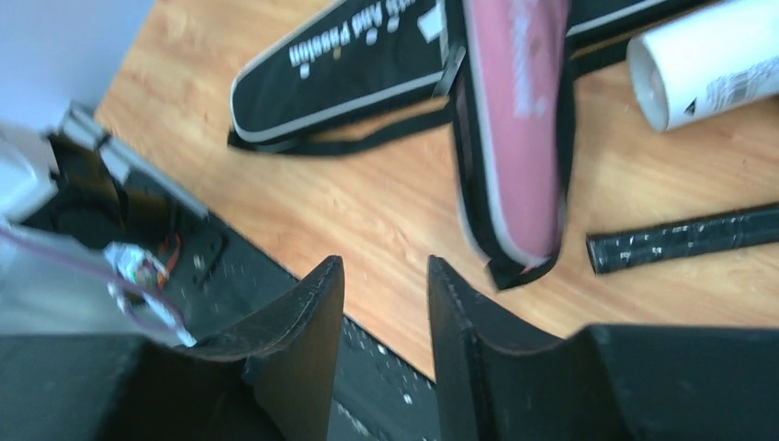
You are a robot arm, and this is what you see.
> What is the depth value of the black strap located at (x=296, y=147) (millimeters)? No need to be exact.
404
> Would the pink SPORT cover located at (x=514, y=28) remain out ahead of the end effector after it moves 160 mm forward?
No
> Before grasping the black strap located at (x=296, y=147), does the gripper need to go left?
Yes
